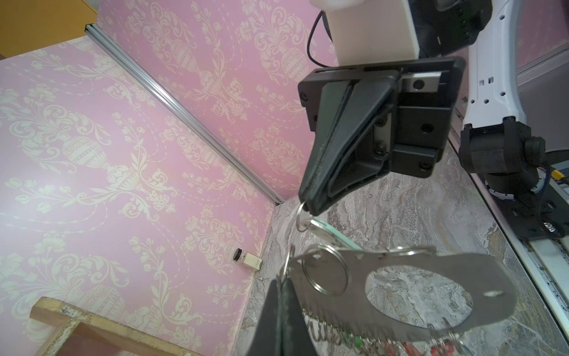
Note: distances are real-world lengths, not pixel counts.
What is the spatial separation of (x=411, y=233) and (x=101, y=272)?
763mm

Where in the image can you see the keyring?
(480, 271)

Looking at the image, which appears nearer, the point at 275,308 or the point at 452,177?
the point at 275,308

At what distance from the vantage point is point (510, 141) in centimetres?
29.2

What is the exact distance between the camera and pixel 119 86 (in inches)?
27.66

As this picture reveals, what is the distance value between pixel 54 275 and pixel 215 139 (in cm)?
60.1

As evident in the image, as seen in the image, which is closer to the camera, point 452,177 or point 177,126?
point 452,177

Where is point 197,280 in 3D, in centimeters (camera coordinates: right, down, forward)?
(-27.7, 32.5, 65.6)

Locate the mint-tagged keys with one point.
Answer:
(330, 234)

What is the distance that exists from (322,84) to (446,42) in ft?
0.491

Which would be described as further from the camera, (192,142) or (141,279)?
(192,142)

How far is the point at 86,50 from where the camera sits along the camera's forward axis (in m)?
0.668

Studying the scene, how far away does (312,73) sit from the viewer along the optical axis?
0.157 meters

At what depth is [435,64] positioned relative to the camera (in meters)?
0.115

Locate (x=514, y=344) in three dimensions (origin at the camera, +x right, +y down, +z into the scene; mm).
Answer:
(313, 214, 269)

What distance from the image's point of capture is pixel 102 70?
2.230 feet

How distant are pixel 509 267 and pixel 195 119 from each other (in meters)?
0.962

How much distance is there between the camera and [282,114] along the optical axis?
744 millimetres

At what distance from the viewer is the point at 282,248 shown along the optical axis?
0.756 m
